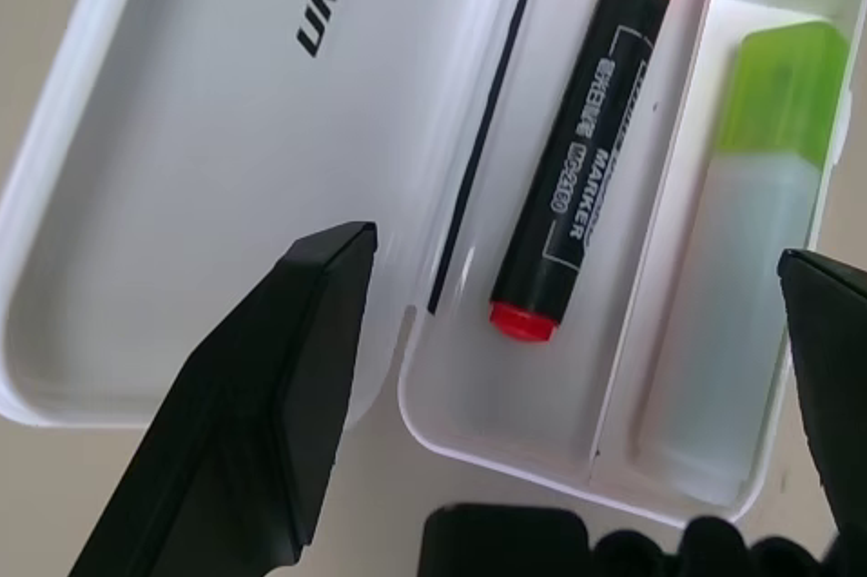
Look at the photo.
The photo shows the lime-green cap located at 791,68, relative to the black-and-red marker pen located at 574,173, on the right.
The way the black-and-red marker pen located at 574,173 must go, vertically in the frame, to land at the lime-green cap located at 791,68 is up.
